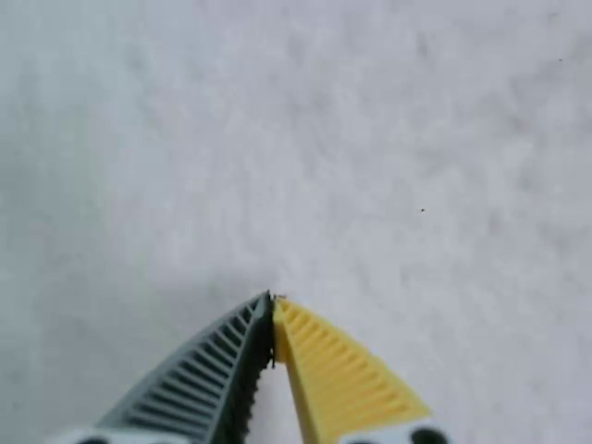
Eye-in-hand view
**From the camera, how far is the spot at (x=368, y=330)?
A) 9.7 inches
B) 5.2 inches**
B

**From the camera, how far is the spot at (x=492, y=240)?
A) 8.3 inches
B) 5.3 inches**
B

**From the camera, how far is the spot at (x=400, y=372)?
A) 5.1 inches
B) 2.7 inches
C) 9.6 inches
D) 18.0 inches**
A

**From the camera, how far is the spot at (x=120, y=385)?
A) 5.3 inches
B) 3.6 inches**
A

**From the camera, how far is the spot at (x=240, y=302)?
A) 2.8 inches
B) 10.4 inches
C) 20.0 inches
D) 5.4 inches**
D

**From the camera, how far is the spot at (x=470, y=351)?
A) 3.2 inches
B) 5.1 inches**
B

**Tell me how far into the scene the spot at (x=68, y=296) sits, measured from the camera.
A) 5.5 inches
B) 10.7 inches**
A

